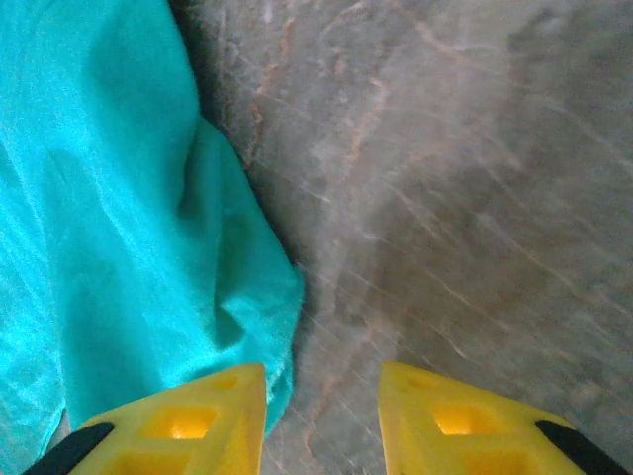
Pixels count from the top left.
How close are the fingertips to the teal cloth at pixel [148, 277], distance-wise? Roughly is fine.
Measured from the fingertips, the teal cloth is 0.05 metres away.

